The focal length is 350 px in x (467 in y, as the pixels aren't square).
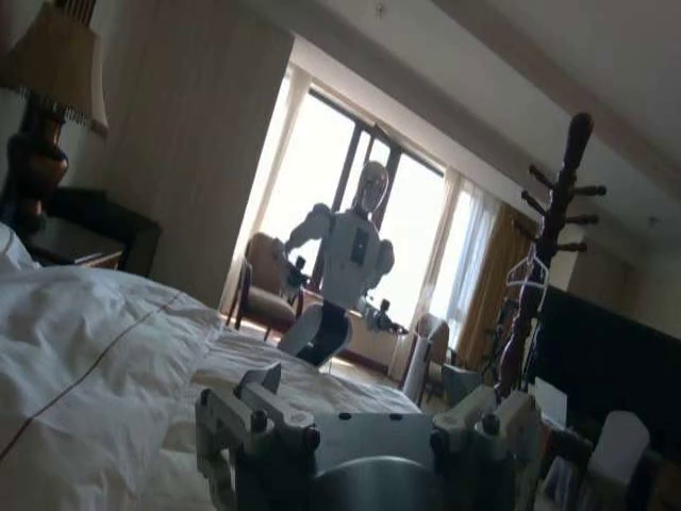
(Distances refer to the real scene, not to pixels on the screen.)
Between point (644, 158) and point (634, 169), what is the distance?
9.7cm

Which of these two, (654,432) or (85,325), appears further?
(654,432)

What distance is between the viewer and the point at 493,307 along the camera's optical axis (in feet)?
16.23

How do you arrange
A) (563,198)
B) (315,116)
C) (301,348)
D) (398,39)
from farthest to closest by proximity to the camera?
(315,116) → (398,39) → (301,348) → (563,198)

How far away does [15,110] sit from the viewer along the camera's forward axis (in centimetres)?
163.2

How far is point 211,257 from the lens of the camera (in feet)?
10.25

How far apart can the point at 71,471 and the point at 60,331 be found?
0.36m

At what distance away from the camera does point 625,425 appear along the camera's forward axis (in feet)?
11.43

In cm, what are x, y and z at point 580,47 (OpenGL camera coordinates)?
(166.4, 113.1, -245.2)

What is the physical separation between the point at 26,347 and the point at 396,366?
14.016 ft

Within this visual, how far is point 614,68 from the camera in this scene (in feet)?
8.14

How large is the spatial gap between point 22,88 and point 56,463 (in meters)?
1.62

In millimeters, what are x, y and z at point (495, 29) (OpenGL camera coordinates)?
(1110, 1288, -2574)

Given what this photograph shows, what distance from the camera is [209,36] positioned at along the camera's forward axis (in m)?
3.03

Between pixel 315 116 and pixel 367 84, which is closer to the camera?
pixel 367 84

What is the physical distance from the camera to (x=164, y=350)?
3.031 ft

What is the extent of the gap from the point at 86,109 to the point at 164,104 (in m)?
1.55

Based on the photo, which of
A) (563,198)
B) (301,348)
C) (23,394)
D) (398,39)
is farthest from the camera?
(398,39)

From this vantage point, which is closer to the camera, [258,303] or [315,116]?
[258,303]

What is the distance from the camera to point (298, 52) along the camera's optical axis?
138.28 inches

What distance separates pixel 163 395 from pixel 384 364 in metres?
3.96

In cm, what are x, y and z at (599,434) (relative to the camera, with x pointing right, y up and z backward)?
(269.0, -140.0, -366.1)

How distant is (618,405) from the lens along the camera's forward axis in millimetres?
3606
